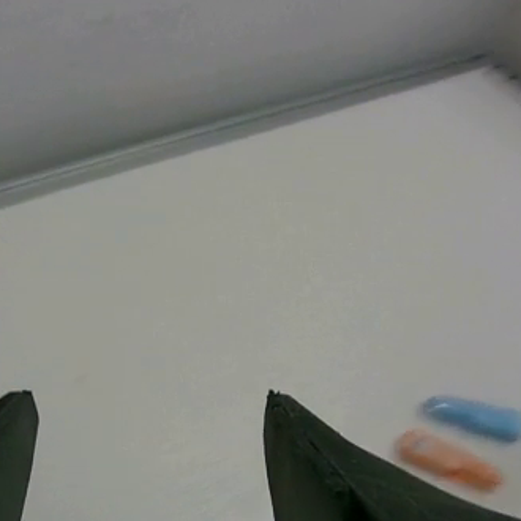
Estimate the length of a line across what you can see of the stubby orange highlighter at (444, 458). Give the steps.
Actual span ≈ 9.2 cm
Edge pixels: (399, 440), (501, 481)
Span in pixels = √((501 - 399)² + (481 - 440)²) = 110 px
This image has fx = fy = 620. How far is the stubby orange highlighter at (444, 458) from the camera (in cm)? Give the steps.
Depth = focal length × actual span / span in pixels = 620 × 9.2 / 110 = 51.9 cm
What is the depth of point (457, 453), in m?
0.53
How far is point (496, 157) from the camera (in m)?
0.79
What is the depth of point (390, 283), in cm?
64.1
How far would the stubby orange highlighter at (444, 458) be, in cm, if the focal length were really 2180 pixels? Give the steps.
Depth = focal length × actual span / span in pixels = 2180 × 9.2 / 110 = 182.3 cm
